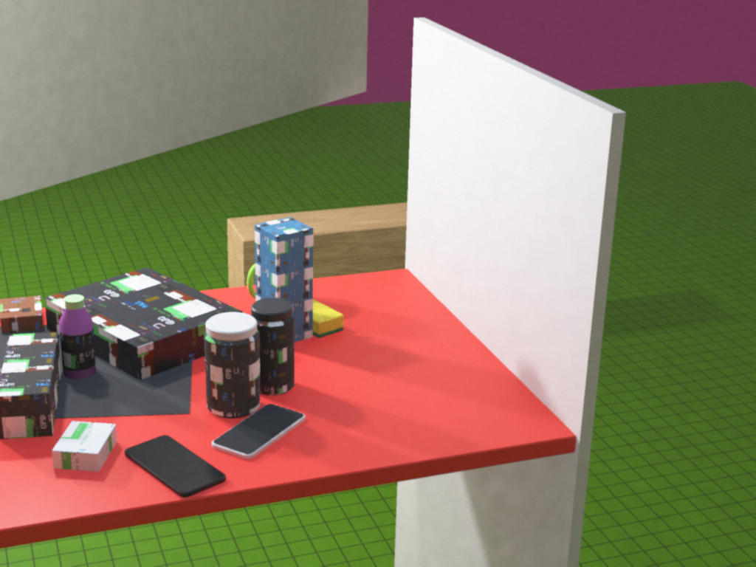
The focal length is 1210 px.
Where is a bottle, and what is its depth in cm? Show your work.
Pixel: (77, 339)
Edge pixels: (73, 294), (79, 378)
Apparent size = sqrt((79 - 73)**2 + (378 - 294)**2) = 84 px
Real size ~ 13.5 cm
Depth = focal length * real size / apparent size = 1210 * 13.5 / 84 = 194.5 cm
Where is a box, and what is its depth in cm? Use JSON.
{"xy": [143, 320], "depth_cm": 199.4}
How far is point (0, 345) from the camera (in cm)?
202.7
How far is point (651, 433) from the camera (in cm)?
338.3
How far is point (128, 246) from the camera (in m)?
4.639
